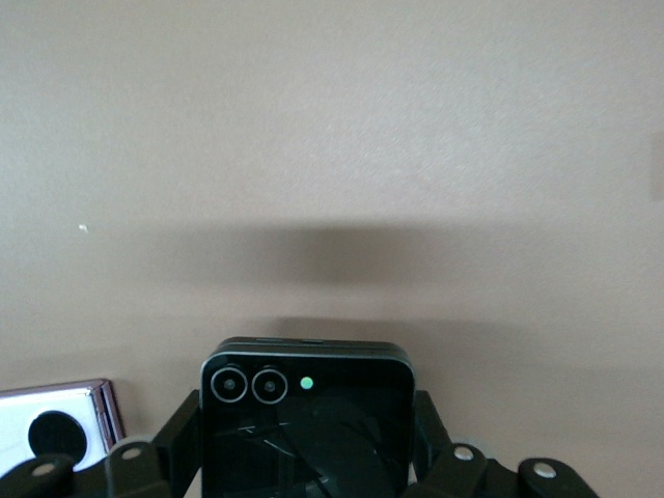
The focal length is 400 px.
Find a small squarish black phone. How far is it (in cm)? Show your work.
Position in the image: (306, 415)
Opposite edges: (201, 417), (412, 417)
Apparent size = 412 − 201 = 211 px
Actual size ≈ 7.0 cm
Distance from the camera = focal length × actual size ÷ apparent size = 400 × 7.0 ÷ 211 = 13.3 cm
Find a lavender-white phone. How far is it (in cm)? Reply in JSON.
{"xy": [57, 425], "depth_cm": 20.1}
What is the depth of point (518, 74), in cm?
17.2
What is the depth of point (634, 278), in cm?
18.0
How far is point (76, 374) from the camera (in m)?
0.215
